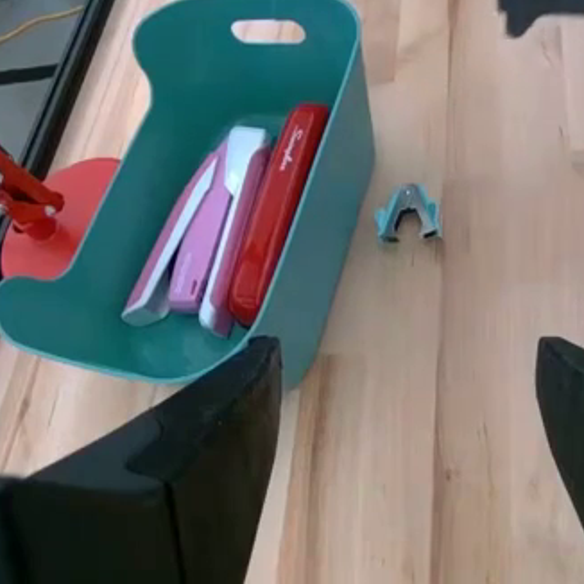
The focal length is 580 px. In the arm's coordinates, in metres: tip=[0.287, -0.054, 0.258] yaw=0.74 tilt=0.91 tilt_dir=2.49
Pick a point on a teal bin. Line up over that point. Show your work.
Teal bin: pixel (226, 83)
Going straight down, the gripper lands at: (487, 533)
Offset right in the picture ≈ -0.170 m
Offset up in the picture ≈ 0.333 m
Picture right, in the arm's axes = (cos(yaw), sin(yaw)) = (cos(0.74), sin(0.74)) = (0.738, 0.674)
Picture up, in the arm's axes = (-sin(yaw), cos(yaw)) = (-0.674, 0.738)
Move = offset right · picture right + offset up · picture up = -0.170 · (0.738, 0.674) + 0.333 · (-0.674, 0.738) = (-0.350, 0.131) m
New position = tip + move = (0.287, -0.054) + (-0.350, 0.131) = (-0.063, 0.077) m
Distance to move = √((-0.350)² + 0.131²) = 0.374 m
Lined up to begin with (within 0.02 m)? 0.374 ≥ 0.02, so no
